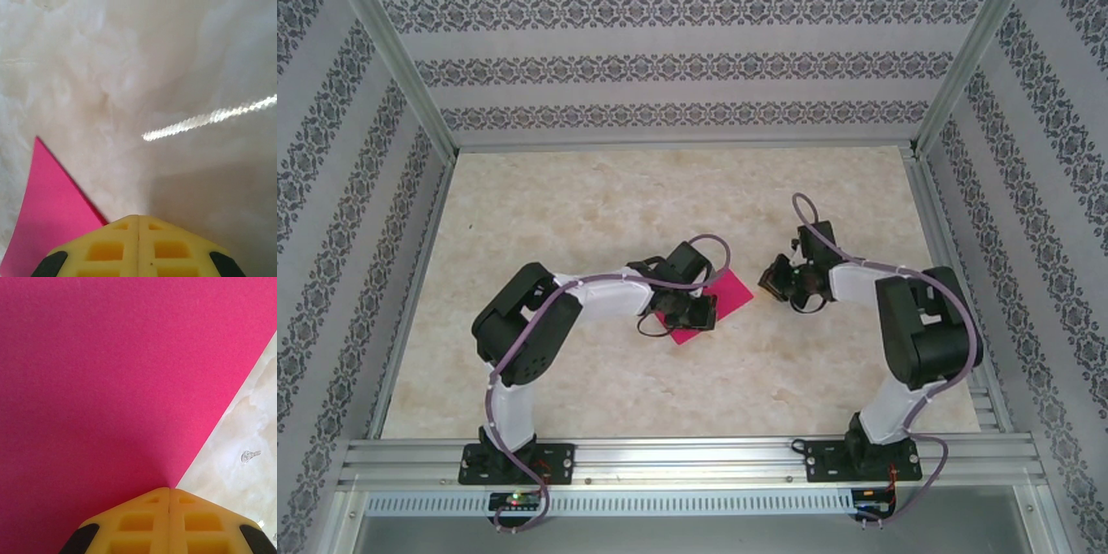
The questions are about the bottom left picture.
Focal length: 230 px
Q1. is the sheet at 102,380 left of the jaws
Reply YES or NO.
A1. YES

